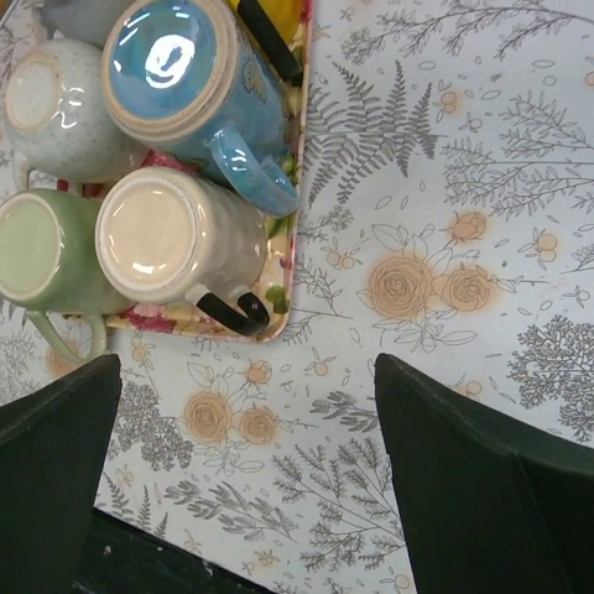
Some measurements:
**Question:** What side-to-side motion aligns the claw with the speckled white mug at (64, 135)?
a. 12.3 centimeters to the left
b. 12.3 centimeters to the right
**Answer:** a

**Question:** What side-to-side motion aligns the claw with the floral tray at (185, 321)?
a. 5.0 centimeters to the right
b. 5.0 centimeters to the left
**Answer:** b

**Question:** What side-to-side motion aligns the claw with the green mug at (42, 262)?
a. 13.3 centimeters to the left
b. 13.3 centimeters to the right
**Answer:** a

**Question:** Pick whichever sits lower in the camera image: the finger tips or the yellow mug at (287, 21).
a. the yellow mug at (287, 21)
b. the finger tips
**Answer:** b

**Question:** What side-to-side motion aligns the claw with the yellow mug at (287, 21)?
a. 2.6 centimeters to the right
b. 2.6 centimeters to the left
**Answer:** a

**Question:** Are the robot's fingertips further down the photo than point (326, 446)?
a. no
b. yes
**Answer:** a

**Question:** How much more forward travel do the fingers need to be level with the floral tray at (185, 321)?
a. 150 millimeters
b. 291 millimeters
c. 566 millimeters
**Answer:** a

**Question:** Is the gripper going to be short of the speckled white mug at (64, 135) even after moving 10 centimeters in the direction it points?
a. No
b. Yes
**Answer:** b

